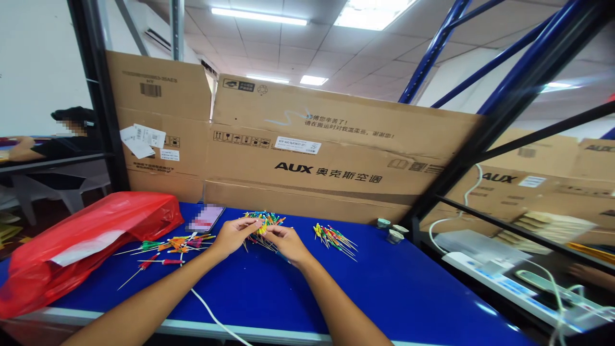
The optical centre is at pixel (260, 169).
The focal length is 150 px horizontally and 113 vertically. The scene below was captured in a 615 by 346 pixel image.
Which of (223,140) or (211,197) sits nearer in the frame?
(223,140)

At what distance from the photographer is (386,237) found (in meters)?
0.56

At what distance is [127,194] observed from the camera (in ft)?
1.70

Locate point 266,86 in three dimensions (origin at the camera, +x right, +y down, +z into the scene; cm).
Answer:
(1.7, -31.9, 44.5)

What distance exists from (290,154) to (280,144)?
0.05 meters

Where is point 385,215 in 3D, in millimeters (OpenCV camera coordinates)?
(507, 247, 623)

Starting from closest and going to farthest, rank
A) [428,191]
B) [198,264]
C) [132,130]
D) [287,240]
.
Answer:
[198,264] → [287,240] → [132,130] → [428,191]

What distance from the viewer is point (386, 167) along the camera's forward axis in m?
0.54

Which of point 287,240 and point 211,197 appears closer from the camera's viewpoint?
point 287,240

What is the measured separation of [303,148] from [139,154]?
1.847ft

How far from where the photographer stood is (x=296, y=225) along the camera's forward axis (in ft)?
1.84

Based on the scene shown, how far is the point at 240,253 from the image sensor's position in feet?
1.34

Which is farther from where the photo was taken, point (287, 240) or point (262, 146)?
point (262, 146)

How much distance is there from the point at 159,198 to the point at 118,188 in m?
0.23

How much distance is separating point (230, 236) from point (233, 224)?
1.36 inches

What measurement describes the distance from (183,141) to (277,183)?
0.37 metres

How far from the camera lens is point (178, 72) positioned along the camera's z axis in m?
0.40

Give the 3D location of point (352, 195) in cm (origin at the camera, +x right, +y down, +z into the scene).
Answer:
(34.7, 12.8, 57.8)

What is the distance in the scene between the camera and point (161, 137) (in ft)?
1.64

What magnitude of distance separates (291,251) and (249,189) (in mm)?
297

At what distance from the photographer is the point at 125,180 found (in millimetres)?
592

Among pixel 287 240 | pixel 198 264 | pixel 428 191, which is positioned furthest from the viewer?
pixel 428 191

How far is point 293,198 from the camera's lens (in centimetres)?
58.3
